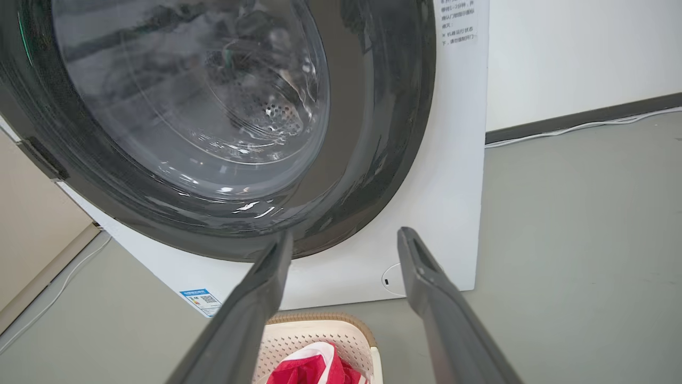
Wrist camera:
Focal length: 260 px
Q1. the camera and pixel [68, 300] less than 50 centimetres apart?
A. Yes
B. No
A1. B

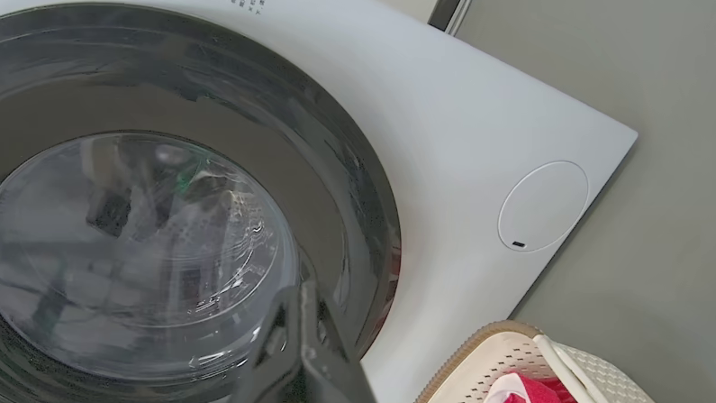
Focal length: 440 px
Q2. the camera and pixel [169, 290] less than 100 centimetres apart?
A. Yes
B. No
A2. A

